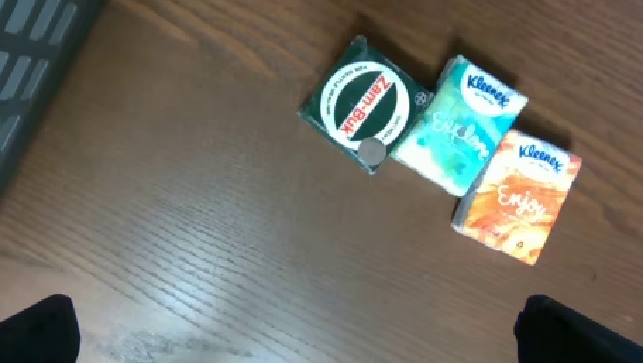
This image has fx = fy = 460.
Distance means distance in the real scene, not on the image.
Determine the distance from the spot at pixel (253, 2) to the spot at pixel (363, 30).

approximately 76 millimeters

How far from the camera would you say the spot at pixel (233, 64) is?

approximately 303 millimeters

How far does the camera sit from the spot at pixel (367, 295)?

approximately 324 millimeters

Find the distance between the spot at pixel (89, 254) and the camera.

approximately 312 millimeters

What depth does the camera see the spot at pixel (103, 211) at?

approximately 309 millimeters

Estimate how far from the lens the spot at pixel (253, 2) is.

approximately 299 millimeters

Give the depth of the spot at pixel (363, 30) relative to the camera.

approximately 305 millimeters

